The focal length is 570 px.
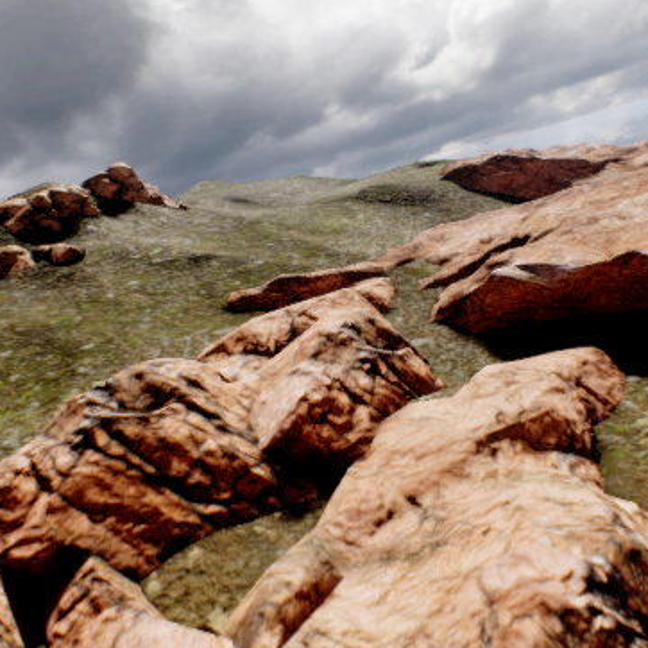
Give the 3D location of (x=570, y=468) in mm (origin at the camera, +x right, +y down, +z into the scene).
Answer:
(13931, 7981, 32491)

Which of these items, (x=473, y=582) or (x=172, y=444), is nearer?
(x=473, y=582)

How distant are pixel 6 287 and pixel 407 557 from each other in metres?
59.1

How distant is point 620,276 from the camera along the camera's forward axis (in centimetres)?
4654

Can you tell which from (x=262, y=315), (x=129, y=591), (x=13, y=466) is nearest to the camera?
(x=129, y=591)

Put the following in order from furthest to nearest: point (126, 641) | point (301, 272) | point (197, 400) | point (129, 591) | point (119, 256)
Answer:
point (119, 256), point (301, 272), point (197, 400), point (129, 591), point (126, 641)

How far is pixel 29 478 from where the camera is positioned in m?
32.7

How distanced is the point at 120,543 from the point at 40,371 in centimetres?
2501

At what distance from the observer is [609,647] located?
739 inches

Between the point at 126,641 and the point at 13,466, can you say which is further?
the point at 13,466

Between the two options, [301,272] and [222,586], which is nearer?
[222,586]

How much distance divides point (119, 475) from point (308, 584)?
12371mm

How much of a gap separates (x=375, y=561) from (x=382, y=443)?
26.2 ft

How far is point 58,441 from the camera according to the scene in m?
34.4

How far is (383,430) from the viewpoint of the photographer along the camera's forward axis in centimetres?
3692

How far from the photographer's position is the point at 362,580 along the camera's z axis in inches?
1103

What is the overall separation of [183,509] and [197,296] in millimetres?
34139

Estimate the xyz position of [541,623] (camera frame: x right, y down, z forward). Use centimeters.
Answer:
(725, 979, 1969)

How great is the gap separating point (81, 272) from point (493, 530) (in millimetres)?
59023

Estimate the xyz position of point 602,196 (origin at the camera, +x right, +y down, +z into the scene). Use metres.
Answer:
(35.63, -16.44, 69.72)

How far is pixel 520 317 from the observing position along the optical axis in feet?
165

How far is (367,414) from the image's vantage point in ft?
124

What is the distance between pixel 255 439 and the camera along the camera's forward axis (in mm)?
37831
